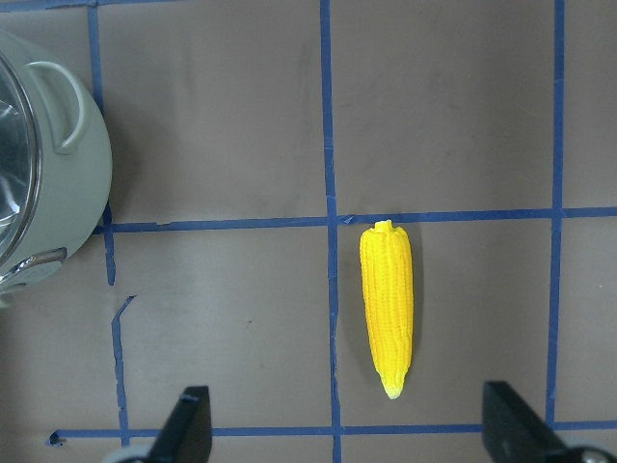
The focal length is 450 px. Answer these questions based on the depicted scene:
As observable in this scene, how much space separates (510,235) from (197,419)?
0.411 m

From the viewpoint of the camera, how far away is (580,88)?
440mm

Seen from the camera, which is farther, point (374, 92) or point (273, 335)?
point (273, 335)

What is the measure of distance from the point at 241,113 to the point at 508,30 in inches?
10.84

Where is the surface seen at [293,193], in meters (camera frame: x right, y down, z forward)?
(-0.017, -0.041, 0.463)

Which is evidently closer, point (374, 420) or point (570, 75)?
point (570, 75)

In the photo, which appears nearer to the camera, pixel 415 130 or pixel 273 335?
pixel 415 130

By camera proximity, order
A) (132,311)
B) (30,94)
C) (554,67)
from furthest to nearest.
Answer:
(132,311)
(554,67)
(30,94)

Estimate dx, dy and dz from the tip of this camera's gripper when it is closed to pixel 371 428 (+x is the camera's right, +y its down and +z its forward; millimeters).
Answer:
(55, 157, 329)

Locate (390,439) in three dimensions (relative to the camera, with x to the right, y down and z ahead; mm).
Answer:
(89, 227, 491)

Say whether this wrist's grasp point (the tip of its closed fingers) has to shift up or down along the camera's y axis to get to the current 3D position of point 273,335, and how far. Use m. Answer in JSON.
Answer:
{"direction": "down", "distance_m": 0.052}

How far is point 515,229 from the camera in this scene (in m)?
0.459

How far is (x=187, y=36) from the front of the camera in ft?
1.473

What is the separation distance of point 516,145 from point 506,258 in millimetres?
115

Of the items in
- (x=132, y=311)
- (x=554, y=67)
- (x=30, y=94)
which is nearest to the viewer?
(x=30, y=94)

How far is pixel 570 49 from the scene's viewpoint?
43.6 cm

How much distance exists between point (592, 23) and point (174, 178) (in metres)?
0.442

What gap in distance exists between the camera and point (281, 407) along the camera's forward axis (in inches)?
19.30

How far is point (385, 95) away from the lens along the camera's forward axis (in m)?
0.449

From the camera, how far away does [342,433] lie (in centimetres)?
49.1

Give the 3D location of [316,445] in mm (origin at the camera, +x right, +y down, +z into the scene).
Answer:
(8, 234, 494)

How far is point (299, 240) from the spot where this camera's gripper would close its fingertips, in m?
0.313

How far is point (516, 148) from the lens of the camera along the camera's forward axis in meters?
0.450

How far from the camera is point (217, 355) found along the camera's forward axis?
0.486 meters

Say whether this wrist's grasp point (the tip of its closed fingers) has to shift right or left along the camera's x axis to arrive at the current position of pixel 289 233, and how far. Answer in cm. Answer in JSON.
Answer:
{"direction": "left", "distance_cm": 3.3}

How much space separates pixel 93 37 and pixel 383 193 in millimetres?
334

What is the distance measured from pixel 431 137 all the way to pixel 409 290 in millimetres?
156
